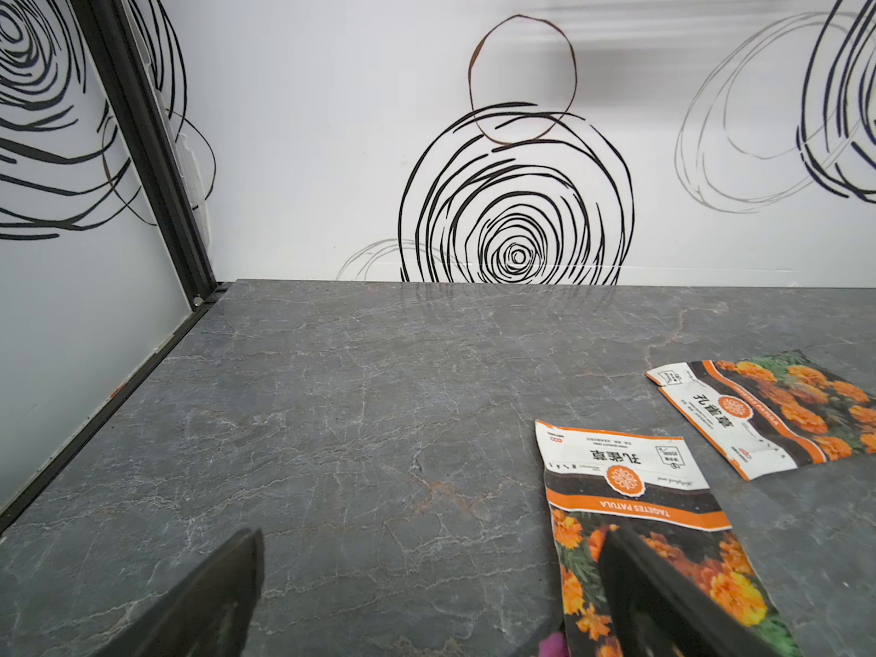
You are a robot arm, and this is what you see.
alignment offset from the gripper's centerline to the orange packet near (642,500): right 13.8 cm and down 11.0 cm
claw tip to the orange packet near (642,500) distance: 20.5 cm
